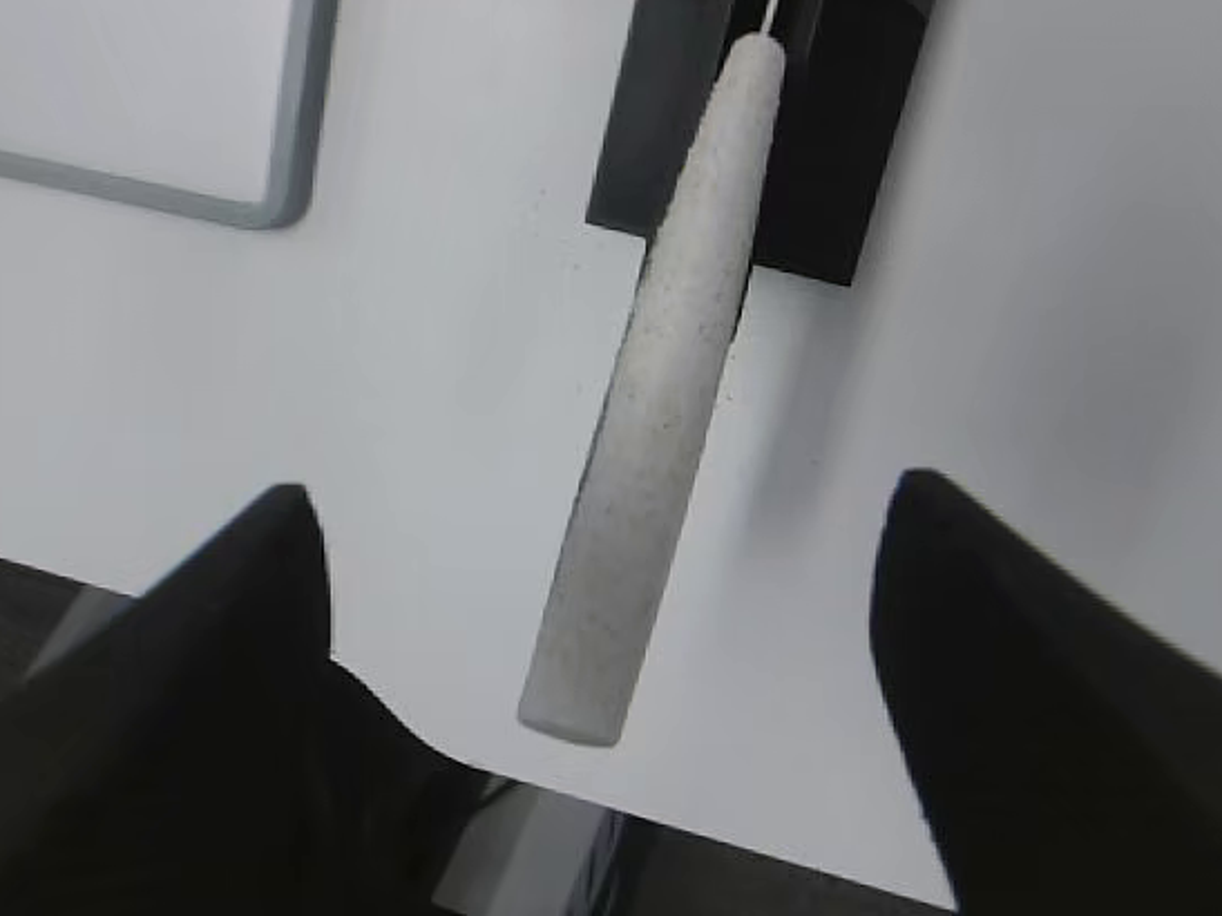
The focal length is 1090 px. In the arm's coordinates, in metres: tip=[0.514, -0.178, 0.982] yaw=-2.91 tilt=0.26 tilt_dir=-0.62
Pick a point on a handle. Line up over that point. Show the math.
Handle: at (653, 405)
Spot straight below the gripper: (660, 414)
Gap right in the image: about -0.001 m
Gap up in the image: about 0.002 m
Image right, in the arm's axes = (cos(yaw), sin(yaw)) = (cos(-2.91), sin(-2.91)) = (-0.973, -0.230)
Image up, in the arm's axes = (-sin(yaw), cos(yaw)) = (0.230, -0.973)
Move = gap right * image right + gap up * image up = -0.001 * (-0.973, -0.230) + 0.002 * (0.230, -0.973) = (0.001, -0.002) m
Target = tip + move = (0.514, -0.178) + (0.001, -0.002) = (0.515, -0.180) m
Length of the move = sqrt(0.001^2 + (-0.002)^2) = 0.002 m
Lined up before moving (within 0.02 m)? 0.002 < 0.02, so yes
